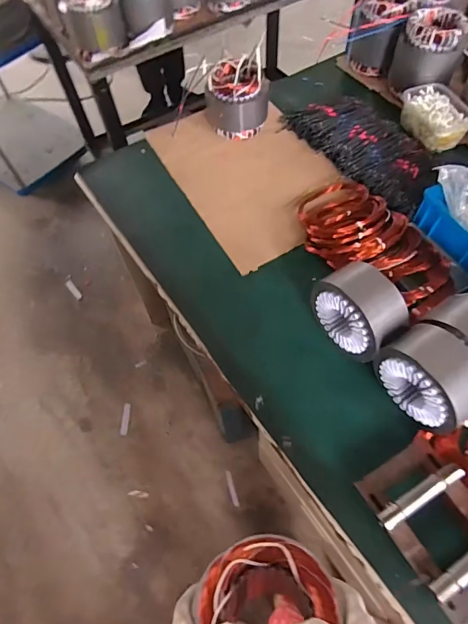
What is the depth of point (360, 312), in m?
0.623
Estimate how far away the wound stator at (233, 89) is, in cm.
97.5
